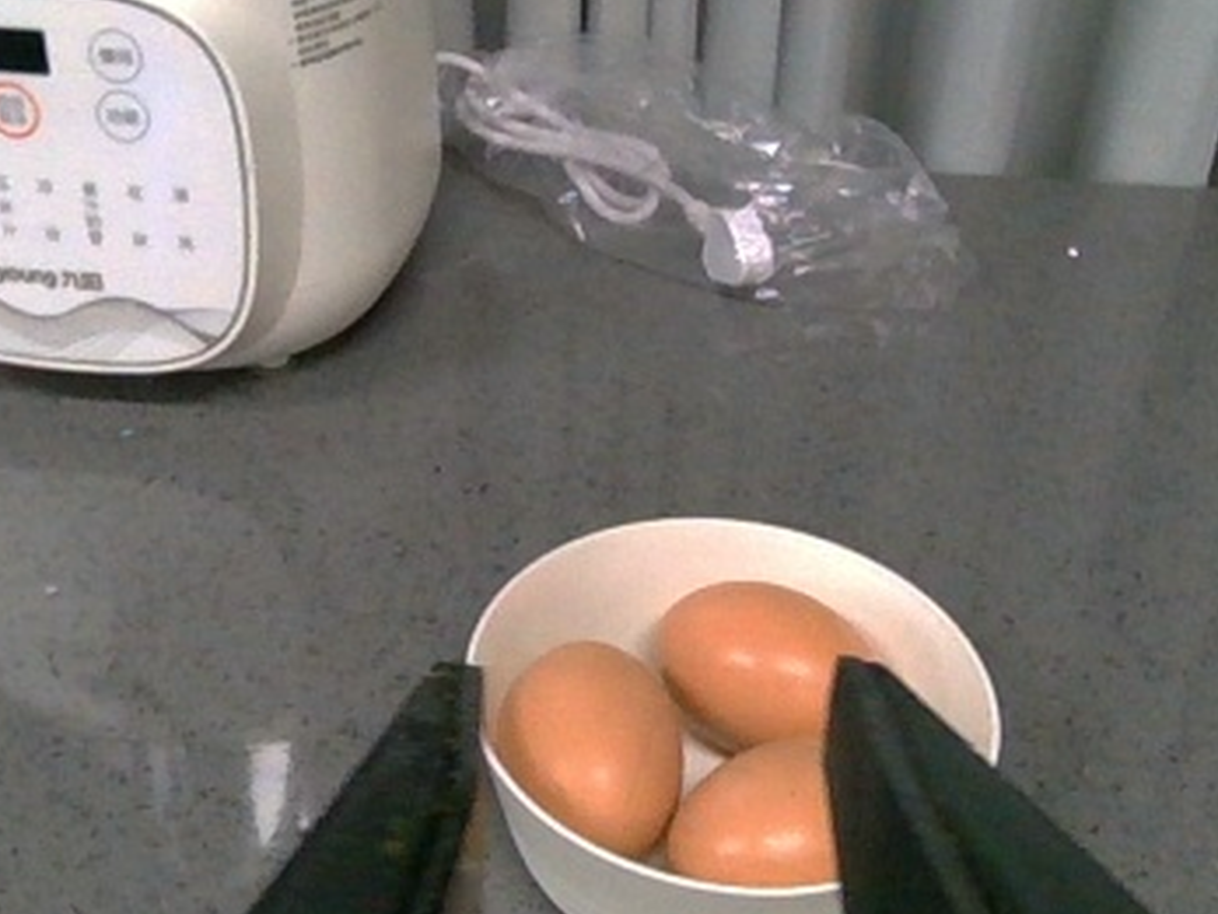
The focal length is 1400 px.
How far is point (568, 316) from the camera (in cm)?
56.2
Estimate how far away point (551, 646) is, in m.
0.34
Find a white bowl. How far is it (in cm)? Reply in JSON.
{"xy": [607, 583], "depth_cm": 35.4}
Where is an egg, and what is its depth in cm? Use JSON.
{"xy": [586, 723], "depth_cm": 30.9}
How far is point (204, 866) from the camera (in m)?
0.33
